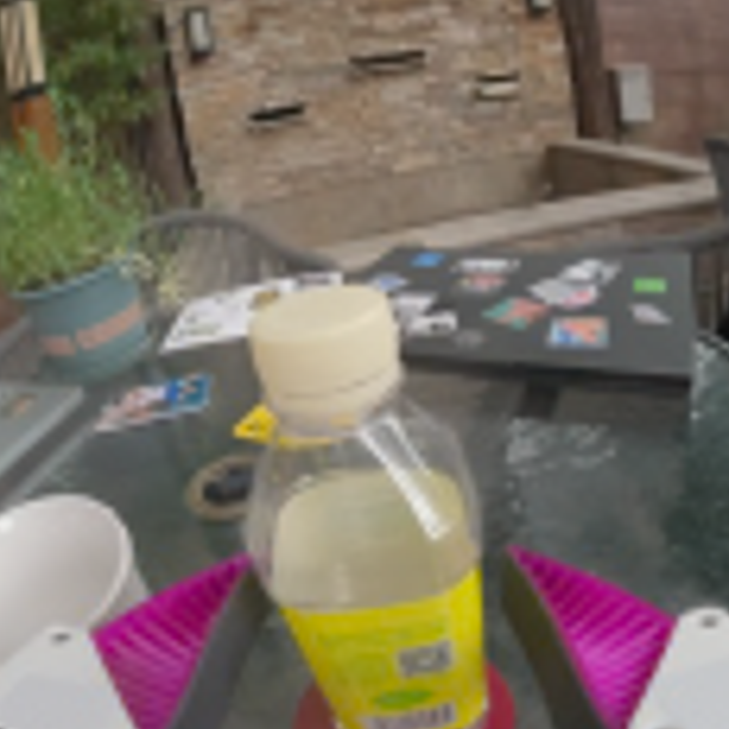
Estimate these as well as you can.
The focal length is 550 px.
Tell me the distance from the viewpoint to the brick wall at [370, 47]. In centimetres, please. about 288.3 centimetres
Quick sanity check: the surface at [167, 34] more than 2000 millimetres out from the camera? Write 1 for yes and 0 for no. 1
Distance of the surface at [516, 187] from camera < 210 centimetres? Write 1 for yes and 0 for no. 0
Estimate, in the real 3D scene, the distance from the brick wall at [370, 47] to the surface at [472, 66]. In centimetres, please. about 65.9 centimetres
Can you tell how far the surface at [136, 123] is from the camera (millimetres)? about 2614 millimetres
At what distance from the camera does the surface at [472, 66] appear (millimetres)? about 3049 millimetres
